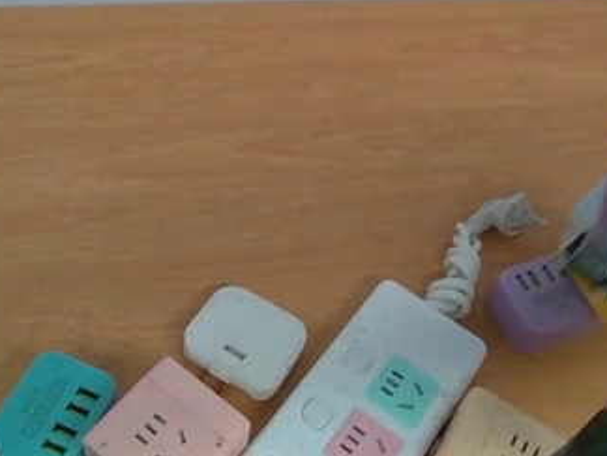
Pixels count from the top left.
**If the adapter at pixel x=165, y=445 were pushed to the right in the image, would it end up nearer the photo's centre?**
Yes

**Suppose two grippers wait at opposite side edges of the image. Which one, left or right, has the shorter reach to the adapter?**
Left

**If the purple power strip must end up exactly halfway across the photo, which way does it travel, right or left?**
Left

